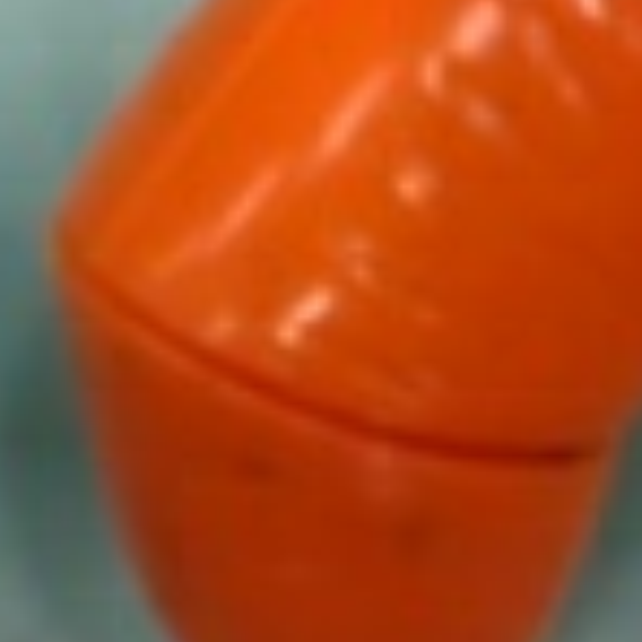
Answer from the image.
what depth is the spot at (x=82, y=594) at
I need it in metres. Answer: 0.102 metres
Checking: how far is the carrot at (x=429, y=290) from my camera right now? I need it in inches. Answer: 2.4 inches
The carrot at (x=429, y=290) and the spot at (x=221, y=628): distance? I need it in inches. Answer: 1.0 inches
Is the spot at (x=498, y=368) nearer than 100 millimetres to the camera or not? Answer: Yes
